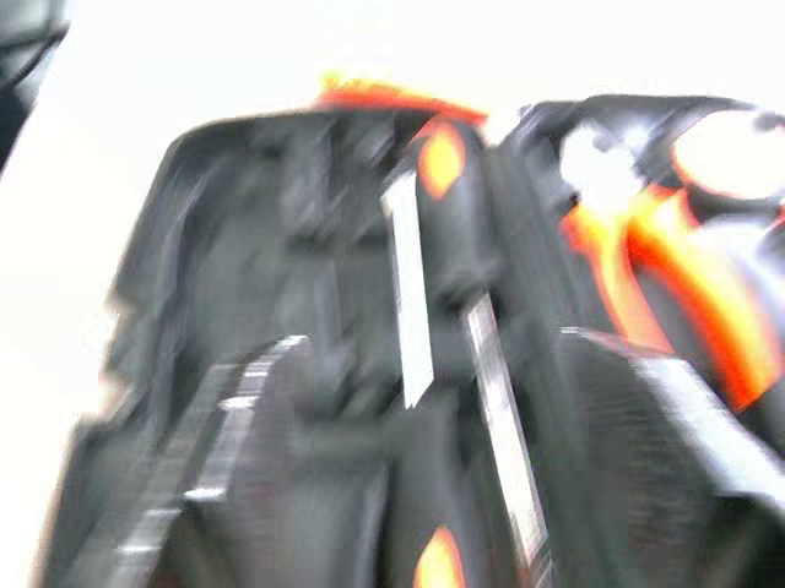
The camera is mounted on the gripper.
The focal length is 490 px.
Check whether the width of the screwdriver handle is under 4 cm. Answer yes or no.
yes
